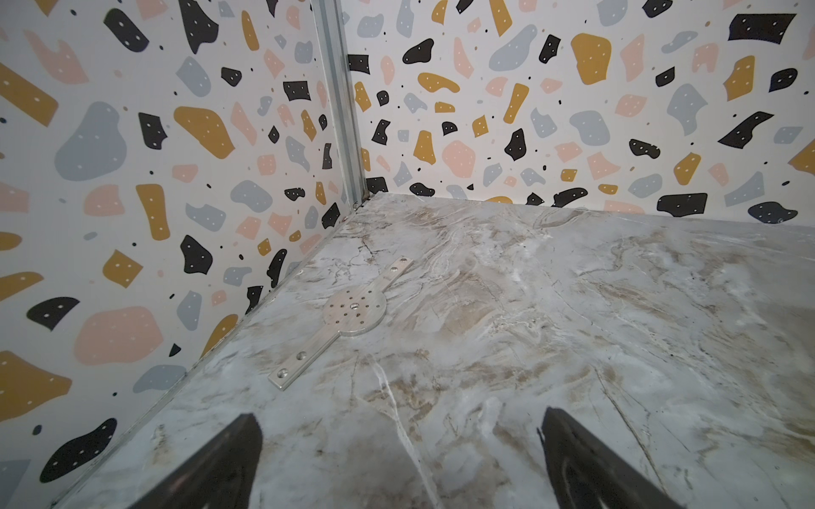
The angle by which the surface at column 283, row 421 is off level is 0°.
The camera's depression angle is 33°.
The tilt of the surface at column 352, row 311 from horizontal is 1°.
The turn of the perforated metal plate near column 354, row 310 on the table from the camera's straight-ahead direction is 34°.
